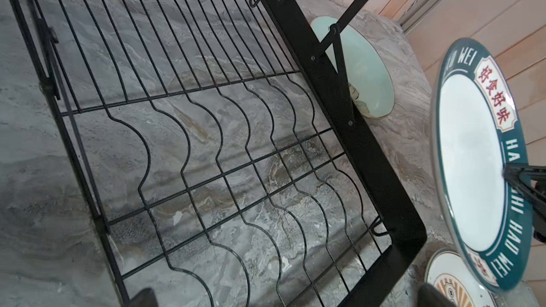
Operator: in the image, relative to the dish rack @ x=246, y=195, is the plate @ x=477, y=141 left or right?
[A] left [B] right
Robot: B
Operator: On the screen, to get to the dish rack @ x=246, y=195, which vertical direction does the plate @ x=477, y=141 need to take?
[A] down [B] up
Robot: A
Operator: Would the fingertips undershoot the plate @ x=477, y=141 if the gripper advanced 0.072 m?
[A] Yes [B] No
Robot: A
Operator: With a forward move of 0.3 m, do the fingertips end up beyond where they'd be level with the dish rack @ x=246, y=195?
[A] Yes [B] No
Robot: A
